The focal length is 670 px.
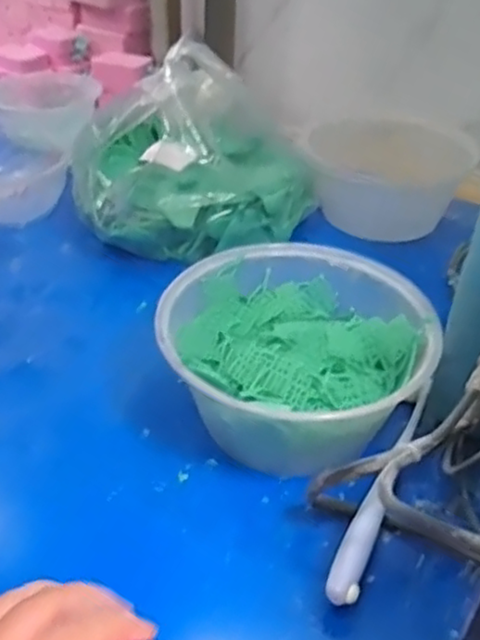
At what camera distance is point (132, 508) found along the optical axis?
39.1 cm

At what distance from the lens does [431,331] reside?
40.7cm

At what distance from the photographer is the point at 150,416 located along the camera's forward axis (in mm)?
446

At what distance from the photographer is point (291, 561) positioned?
0.37m

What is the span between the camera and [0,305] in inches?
21.19

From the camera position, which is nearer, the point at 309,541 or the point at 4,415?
the point at 309,541

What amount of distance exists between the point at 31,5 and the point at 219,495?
790 mm

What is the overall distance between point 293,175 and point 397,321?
230mm

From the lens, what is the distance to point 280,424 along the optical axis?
365 millimetres

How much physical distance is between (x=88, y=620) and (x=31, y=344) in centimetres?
25.9

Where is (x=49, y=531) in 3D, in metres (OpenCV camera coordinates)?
(-0.103, 0.114, 0.374)

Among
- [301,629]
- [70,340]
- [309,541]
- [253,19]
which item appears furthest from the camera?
[253,19]

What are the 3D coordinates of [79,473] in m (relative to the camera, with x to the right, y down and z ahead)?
(-0.096, 0.091, 0.410)

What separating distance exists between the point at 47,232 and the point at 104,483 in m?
0.30

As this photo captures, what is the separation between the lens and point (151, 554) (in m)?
0.37

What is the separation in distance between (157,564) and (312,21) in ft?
2.24

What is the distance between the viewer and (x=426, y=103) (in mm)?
798

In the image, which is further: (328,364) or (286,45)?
(286,45)

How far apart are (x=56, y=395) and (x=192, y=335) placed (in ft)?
0.36

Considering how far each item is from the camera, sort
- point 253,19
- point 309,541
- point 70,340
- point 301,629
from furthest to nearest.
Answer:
point 253,19 > point 70,340 > point 309,541 > point 301,629

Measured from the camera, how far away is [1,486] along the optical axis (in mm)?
396

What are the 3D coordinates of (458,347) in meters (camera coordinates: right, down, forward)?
(0.123, 0.015, 0.382)

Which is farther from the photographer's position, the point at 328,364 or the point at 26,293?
the point at 26,293
